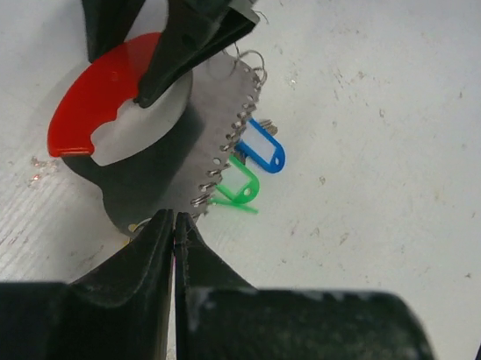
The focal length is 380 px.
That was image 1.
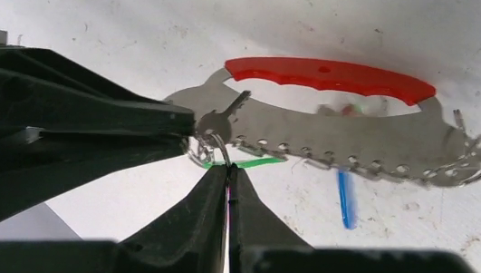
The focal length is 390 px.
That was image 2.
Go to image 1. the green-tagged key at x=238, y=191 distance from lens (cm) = 25.1
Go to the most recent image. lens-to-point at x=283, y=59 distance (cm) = 24.3
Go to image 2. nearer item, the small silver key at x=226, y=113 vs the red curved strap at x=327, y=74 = small silver key
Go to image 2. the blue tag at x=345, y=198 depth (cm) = 27.8
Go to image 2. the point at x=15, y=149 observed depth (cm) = 14.3
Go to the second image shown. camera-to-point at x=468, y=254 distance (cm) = 24.3
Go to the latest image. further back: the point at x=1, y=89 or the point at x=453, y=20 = point at x=453, y=20
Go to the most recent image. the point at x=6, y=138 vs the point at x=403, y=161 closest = point at x=6, y=138
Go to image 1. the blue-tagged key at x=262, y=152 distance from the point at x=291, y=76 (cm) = 6.1
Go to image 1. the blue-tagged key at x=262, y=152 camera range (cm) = 26.2
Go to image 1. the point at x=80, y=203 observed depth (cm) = 20.9
